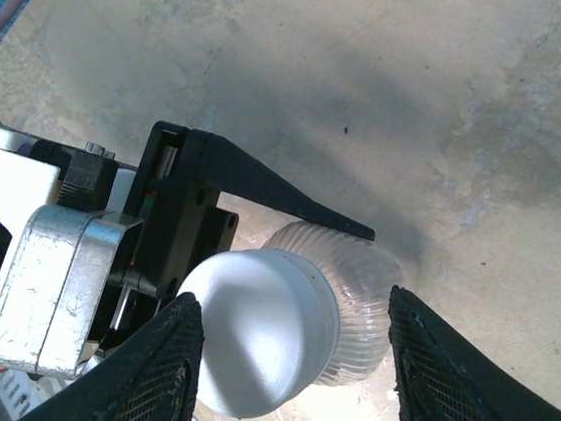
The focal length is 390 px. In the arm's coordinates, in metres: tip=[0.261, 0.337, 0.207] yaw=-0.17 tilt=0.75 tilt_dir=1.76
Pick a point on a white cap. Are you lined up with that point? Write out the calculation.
White cap: pixel (255, 325)
Spot straight below the gripper: (296, 312)
Offset right in the picture ≈ -0.010 m
Offset up in the picture ≈ -0.003 m
Picture right, in the arm's axes = (cos(yaw), sin(yaw)) = (cos(-0.17), sin(-0.17)) = (0.986, -0.169)
Picture up, in the arm's axes = (-sin(yaw), cos(yaw)) = (0.169, 0.986)
Move = offset right × picture right + offset up × picture up = -0.010 × (0.986, -0.169) + (-0.003) × (0.169, 0.986) = (-0.010, -0.001) m
New position = tip + move = (0.261, 0.337) + (-0.010, -0.001) = (0.251, 0.336) m
Length of the move = √((-0.010)² + (-0.001)²) = 0.010 m
Lined up (within 0.02 m)? 0.010 < 0.02, so yes
